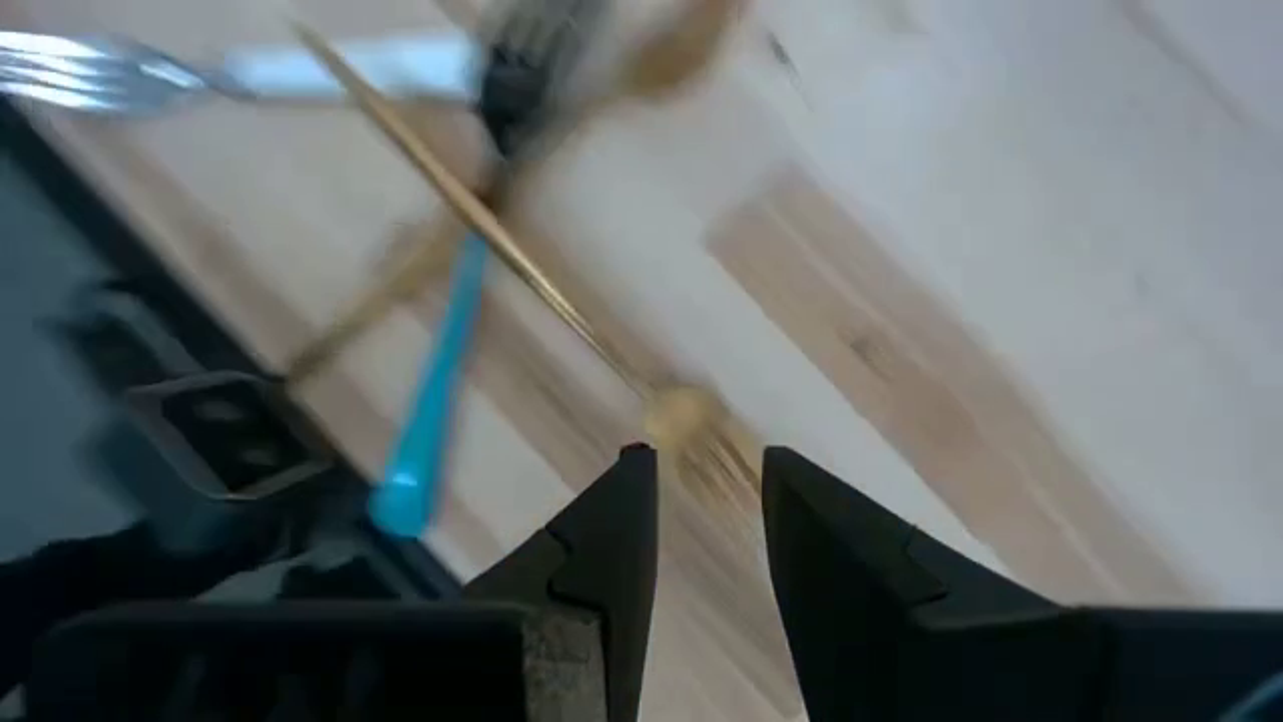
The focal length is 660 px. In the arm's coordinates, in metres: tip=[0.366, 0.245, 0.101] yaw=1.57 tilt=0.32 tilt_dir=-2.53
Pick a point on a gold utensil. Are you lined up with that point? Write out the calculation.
Gold utensil: pixel (682, 418)
Where the gripper would land: (747, 393)
Offset right in the picture ≈ -0.020 m
Offset up in the picture ≈ -0.007 m
Picture right, in the arm's axes = (cos(yaw), sin(yaw)) = (cos(1.57), sin(1.57)) = (0.001, 1.000)
Picture up, in the arm's axes = (-sin(yaw), cos(yaw)) = (-1.000, 0.001)
Move = offset right × picture right + offset up × picture up = -0.020 × (0.001, 1.000) + (-0.007) × (-1.000, 0.001) = (0.007, -0.020) m
New position = tip + move = (0.366, 0.245) + (0.007, -0.020) = (0.373, 0.225) m
Distance to move = √(0.007² + (-0.020)²) = 0.021 m
Lined up (within 0.02 m)? 0.021 ≥ 0.02, so no
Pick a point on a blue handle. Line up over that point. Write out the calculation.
Blue handle: pixel (434, 402)
Where the gripper would land: (747, 393)
Offset right in the picture ≈ -0.101 m
Offset up in the picture ≈ -0.003 m
Picture right, in the arm's axes = (cos(yaw), sin(yaw)) = (cos(1.57), sin(1.57)) = (0.001, 1.000)
Picture up, in the arm's axes = (-sin(yaw), cos(yaw)) = (-1.000, 0.001)
Move = offset right × picture right + offset up × picture up = -0.101 × (0.001, 1.000) + (-0.003) × (-1.000, 0.001) = (0.003, -0.101) m
New position = tip + move = (0.366, 0.245) + (0.003, -0.101) = (0.369, 0.144) m
Distance to move = √(0.003² + (-0.101)²) = 0.101 m
Lined up already (within 0.02 m)? 0.101 ≥ 0.02, so no
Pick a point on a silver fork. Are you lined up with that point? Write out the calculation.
Silver fork: pixel (121, 75)
Where the gripper would land: (747, 393)
Offset right in the picture ≈ -0.212 m
Offset up in the picture ≈ 0.107 m
Picture right, in the arm's axes = (cos(yaw), sin(yaw)) = (cos(1.57), sin(1.57)) = (0.001, 1.000)
Picture up, in the arm's axes = (-sin(yaw), cos(yaw)) = (-1.000, 0.001)
Move = offset right × picture right + offset up × picture up = -0.212 × (0.001, 1.000) + 0.107 × (-1.000, 0.001) = (-0.107, -0.212) m
New position = tip + move = (0.366, 0.245) + (-0.107, -0.212) = (0.259, 0.033) m
Distance to move = √((-0.107)² + (-0.212)²) = 0.237 m
Lined up (within 0.02 m)? 0.237 ≥ 0.02, so no
